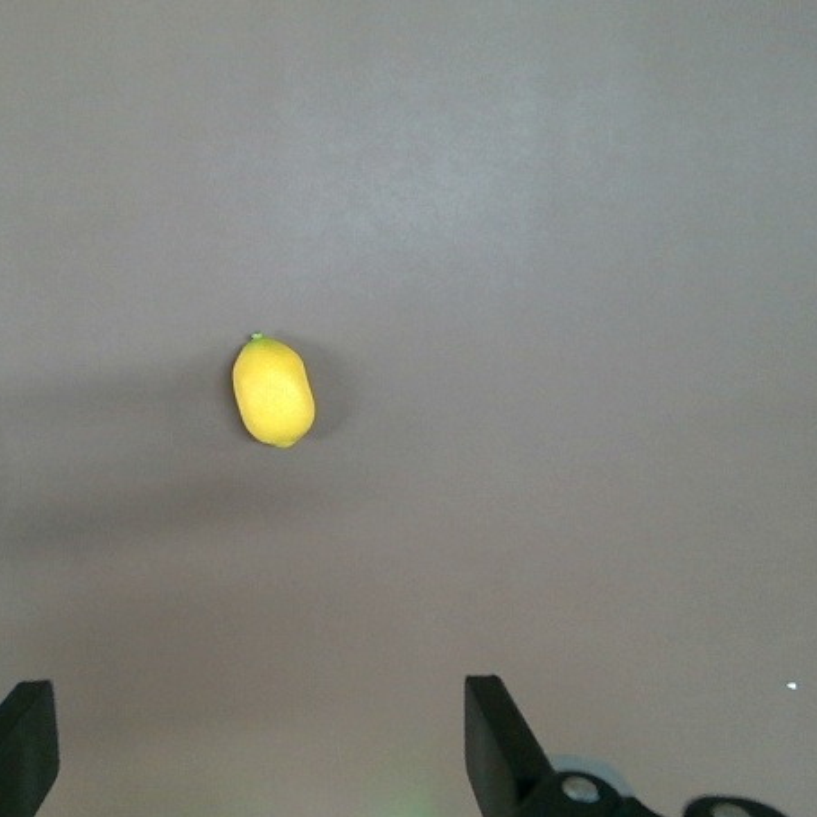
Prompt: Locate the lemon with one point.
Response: (273, 392)

